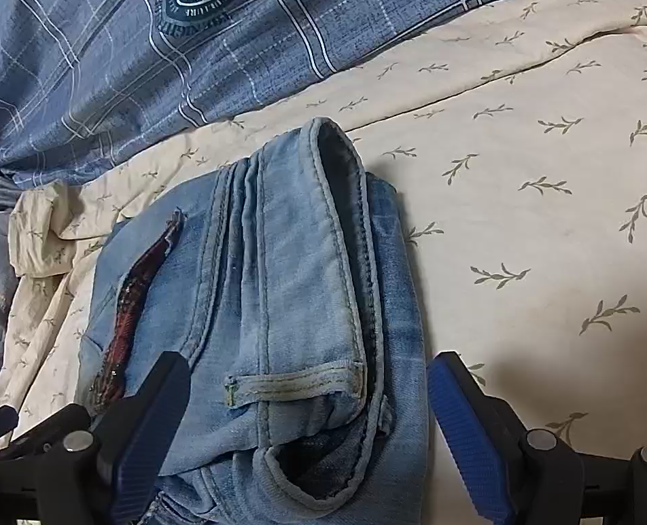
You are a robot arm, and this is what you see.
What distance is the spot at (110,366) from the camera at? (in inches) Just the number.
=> 7.3
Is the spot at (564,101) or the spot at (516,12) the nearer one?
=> spot at (564,101)
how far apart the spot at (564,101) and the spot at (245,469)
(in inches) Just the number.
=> 10.0
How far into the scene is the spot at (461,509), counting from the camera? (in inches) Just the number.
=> 5.2
